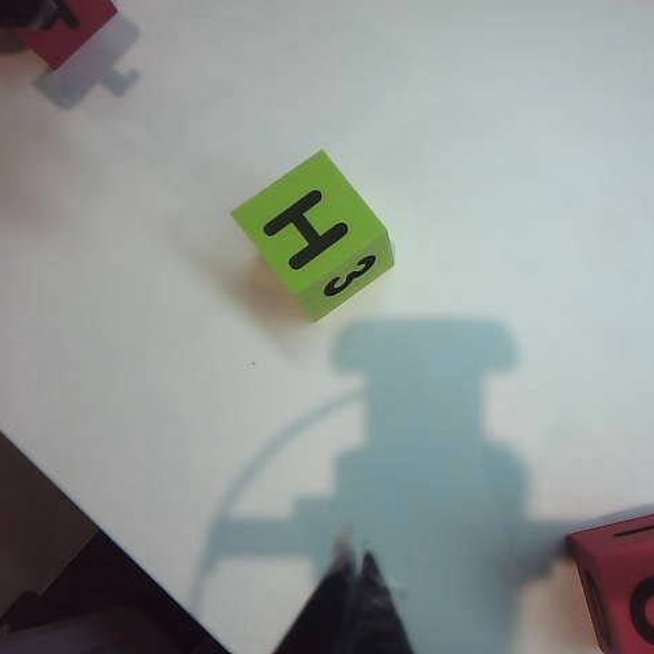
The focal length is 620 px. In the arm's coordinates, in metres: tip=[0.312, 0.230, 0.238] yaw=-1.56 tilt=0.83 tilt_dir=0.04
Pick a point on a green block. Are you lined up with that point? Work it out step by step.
Green block: at (320, 239)
Where the gripper would land, going straight down: (412, 522)
Gap right in the picture ≈ -0.041 m
Gap up in the picture ≈ 0.120 m
Picture right, in the arm's axes = (cos(yaw), sin(yaw)) = (cos(-1.56), sin(-1.56)) = (0.011, -1.000)
Picture up, in the arm's axes = (-sin(yaw), cos(yaw)) = (1.000, 0.011)
Move = gap right × picture right + gap up × picture up = -0.041 × (0.011, -1.000) + 0.120 × (1.000, 0.011) = (0.120, 0.042) m
New position = tip + move = (0.312, 0.230) + (0.120, 0.042) = (0.432, 0.272) m
Length of the move = √(0.120² + 0.042²) = 0.127 m
Lined up (within 0.02 m)? 0.127 ≥ 0.02, so no
